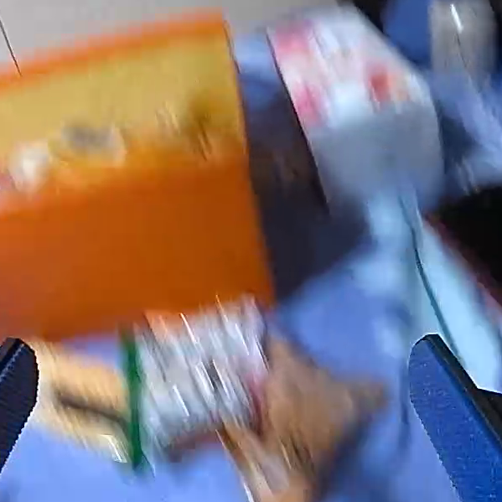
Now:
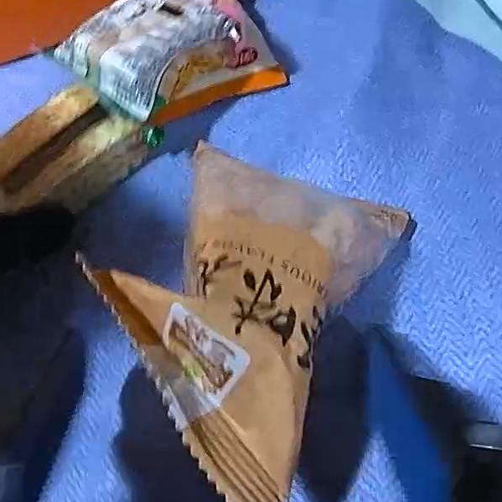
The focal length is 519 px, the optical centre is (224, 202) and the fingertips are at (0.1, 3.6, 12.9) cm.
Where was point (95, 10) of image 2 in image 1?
[121, 328]
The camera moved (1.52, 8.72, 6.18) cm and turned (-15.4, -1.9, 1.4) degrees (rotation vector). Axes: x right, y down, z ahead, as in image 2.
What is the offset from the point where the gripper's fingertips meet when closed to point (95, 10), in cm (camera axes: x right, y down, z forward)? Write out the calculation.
Same point in image 1: (121, 328)
Lens distortion: too large to triangulate
Depth by eye ≈ 24.1 cm
Right of the camera ≈ -6.4 cm
Down from the camera ≈ -9.6 cm
Offset = (right, down, depth) - fingertips = (-6.4, -9.6, 24.1) - (0.1, 3.6, 12.9) = (-6.5, -13.2, 11.2) cm
Between the fingers? no
